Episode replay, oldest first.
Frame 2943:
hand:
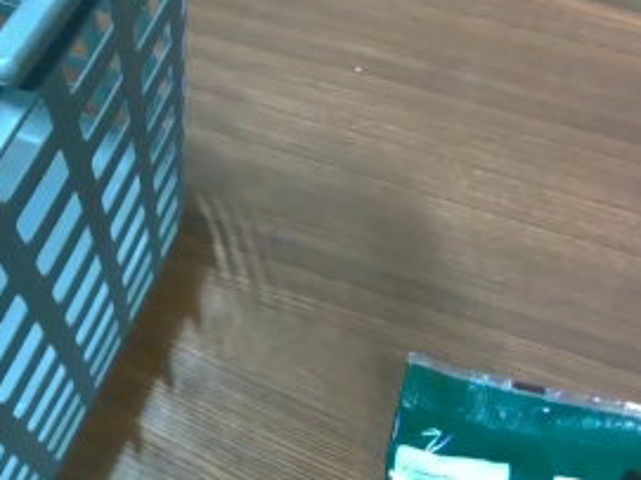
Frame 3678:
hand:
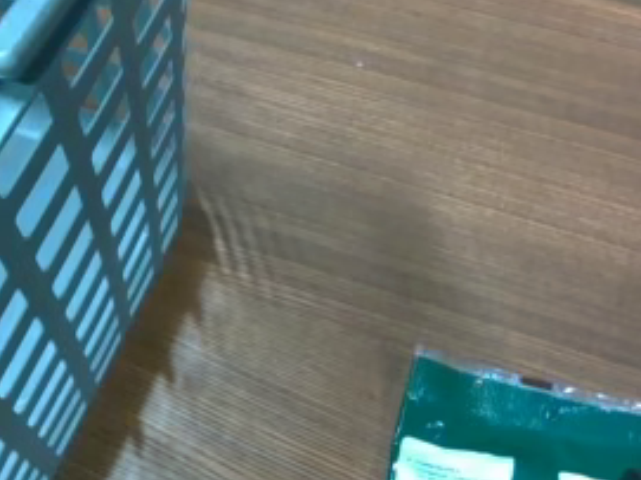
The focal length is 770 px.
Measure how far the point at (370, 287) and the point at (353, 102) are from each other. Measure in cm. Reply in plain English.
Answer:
About 12.6 cm, straight-line.
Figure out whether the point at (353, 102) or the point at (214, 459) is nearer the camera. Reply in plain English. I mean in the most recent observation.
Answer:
The point at (214, 459).
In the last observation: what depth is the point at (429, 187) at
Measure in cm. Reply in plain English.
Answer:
Around 45.9 cm.
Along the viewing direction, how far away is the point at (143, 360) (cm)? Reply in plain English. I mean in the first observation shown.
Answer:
Roughly 39.9 cm from the viewpoint.
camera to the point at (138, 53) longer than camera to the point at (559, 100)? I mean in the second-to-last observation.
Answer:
Nope.
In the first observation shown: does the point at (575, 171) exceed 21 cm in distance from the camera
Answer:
Yep.
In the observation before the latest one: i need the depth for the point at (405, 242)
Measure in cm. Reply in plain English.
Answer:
Its depth is about 44.0 cm.
